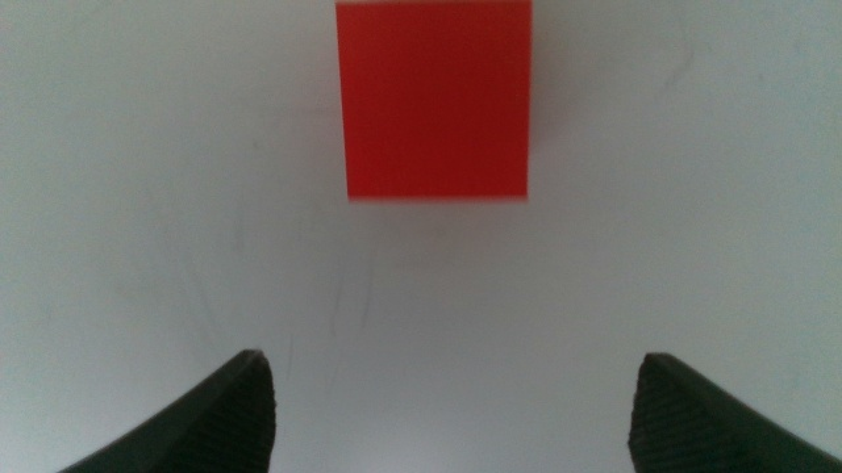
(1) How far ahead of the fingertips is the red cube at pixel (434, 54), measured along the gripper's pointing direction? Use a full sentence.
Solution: Ignoring sideways offset, the red cube at pixel (434, 54) is ahead of the fingertips along the tool axis by 5.2 centimeters.
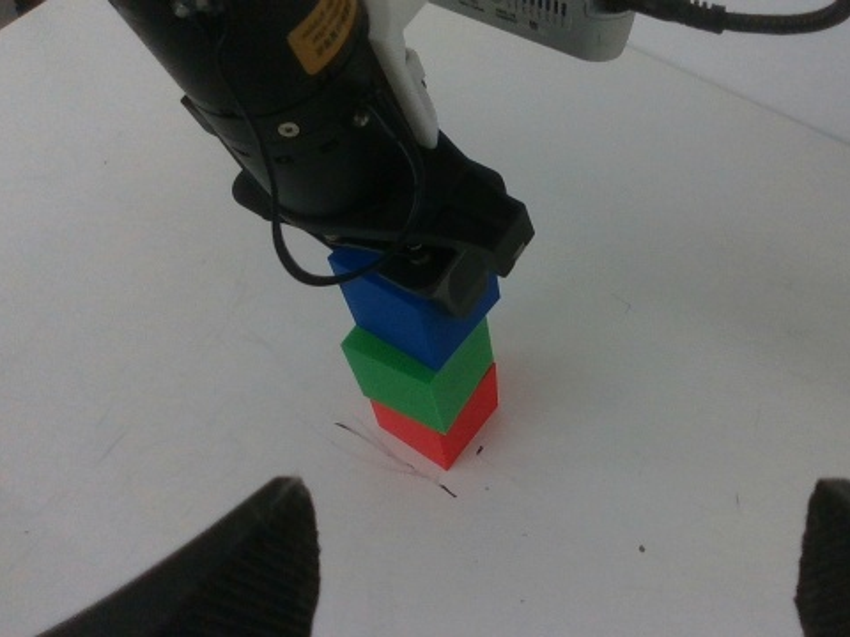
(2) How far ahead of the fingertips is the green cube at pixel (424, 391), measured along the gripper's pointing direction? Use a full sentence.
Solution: Ignoring sideways offset, the green cube at pixel (424, 391) is ahead of the fingertips along the tool axis by 24.2 centimeters.
